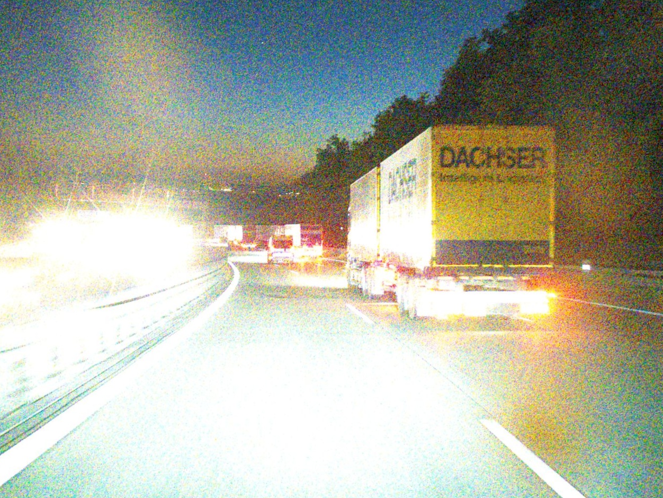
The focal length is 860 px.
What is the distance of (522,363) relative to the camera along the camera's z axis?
12064 mm

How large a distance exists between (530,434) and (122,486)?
3570mm

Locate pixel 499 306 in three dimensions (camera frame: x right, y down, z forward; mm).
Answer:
(3216, 1043, 16401)

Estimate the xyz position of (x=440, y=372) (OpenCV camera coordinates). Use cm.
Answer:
(141, 153, 1116)

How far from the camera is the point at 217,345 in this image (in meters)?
14.3

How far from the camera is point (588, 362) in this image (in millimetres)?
12345

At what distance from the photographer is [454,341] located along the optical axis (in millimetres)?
15208

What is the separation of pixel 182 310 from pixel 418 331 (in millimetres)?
8061

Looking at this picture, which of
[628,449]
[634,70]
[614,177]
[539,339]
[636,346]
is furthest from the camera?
[634,70]

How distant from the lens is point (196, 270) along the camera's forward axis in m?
25.1

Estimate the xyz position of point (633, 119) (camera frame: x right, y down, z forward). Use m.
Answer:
(16.65, -6.80, 47.53)

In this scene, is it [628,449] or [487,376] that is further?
[487,376]

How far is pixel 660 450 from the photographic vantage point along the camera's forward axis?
677 centimetres

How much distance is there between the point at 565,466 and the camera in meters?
6.26

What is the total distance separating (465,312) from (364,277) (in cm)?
1406

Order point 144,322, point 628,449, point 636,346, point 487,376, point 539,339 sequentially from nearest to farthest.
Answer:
point 628,449 → point 487,376 → point 636,346 → point 539,339 → point 144,322

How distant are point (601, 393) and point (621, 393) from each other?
0.71 ft

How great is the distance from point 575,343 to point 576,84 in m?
41.2

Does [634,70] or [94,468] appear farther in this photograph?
[634,70]

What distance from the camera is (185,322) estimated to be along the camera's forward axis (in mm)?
19189

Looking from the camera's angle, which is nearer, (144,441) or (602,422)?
(144,441)

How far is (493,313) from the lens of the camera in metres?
16.4

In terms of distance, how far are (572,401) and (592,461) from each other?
267cm
